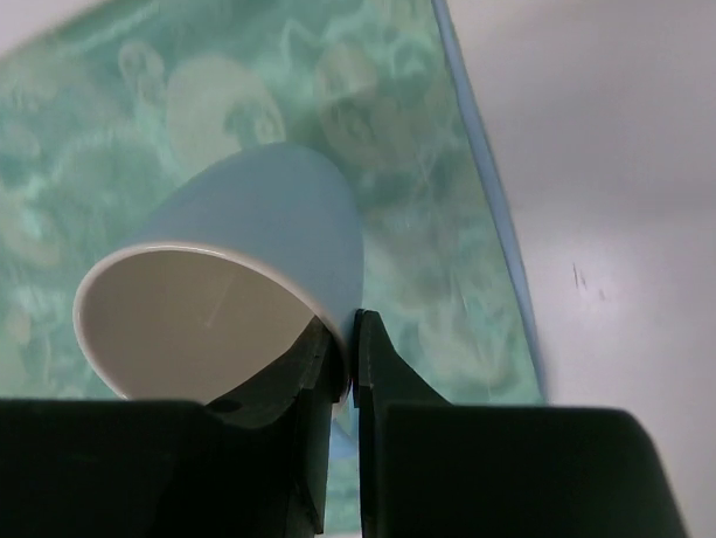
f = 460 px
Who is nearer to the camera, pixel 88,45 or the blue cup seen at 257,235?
The blue cup seen at 257,235
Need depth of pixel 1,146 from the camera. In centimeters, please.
27.6 centimetres
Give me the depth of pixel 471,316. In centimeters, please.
27.0 centimetres
